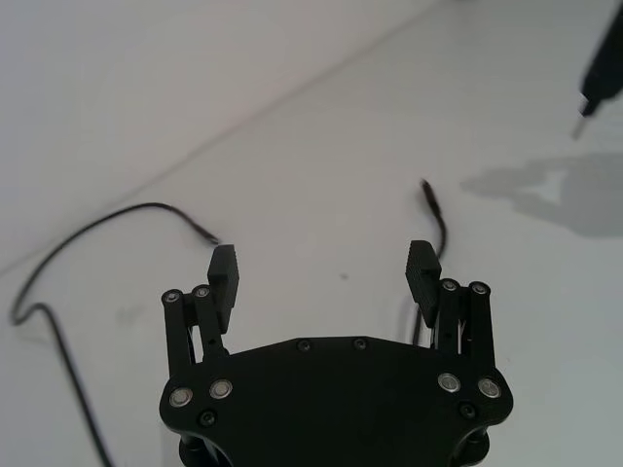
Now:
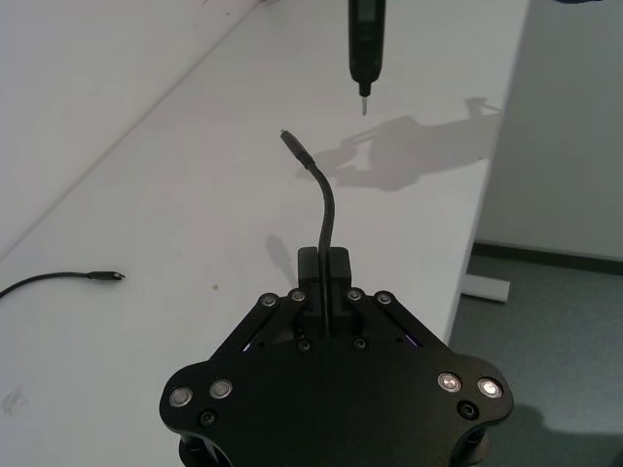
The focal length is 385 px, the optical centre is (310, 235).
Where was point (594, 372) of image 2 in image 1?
out of view
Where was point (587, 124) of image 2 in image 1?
out of view
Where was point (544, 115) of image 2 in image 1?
out of view
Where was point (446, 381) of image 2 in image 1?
on the gripper
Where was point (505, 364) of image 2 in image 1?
out of view
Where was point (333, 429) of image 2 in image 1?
on the gripper
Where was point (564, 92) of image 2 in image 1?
out of view
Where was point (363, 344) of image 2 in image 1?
on the gripper
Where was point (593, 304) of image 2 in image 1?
out of view
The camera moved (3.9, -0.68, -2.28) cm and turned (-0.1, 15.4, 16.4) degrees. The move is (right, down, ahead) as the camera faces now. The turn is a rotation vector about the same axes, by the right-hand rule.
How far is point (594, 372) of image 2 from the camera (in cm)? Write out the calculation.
Same point in image 1: out of view, so can't triangulate
Estimated depth ≈ 88.4 cm
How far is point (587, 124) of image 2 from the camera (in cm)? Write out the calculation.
Same point in image 1: out of view, so can't triangulate
Estimated depth ≈ 79.4 cm
